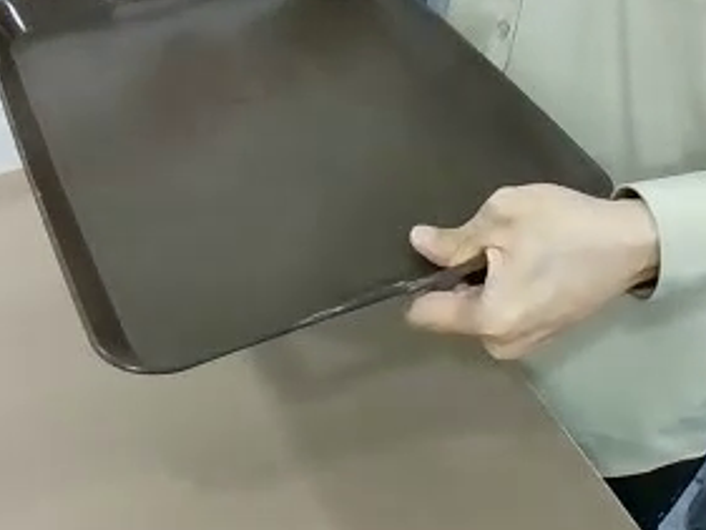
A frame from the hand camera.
Could you estimate how far the surface at column 503, row 312 is from the camera? In cm, please. 43.4 cm
Could you estimate how far the surface at column 493, row 508 is from the camera? In cm, please. 56.8 cm
Could you estimate how far the surface at column 413, row 194 is from the camera? In cm, please. 53.9 cm
Could you estimate how far the surface at column 581, row 96 is from the camera? In cm, please. 57.6 cm
